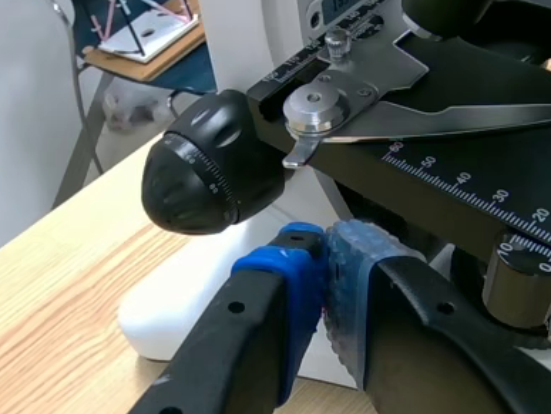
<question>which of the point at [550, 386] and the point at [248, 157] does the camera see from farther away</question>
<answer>The point at [248, 157].</answer>
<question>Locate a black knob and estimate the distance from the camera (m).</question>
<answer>[212, 164], 0.221 meters</answer>
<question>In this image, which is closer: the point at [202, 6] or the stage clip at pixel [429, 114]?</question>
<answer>The stage clip at pixel [429, 114].</answer>
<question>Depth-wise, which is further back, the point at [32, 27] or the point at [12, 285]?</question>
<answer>The point at [32, 27].</answer>
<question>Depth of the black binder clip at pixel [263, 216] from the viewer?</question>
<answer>Not in this picture.</answer>
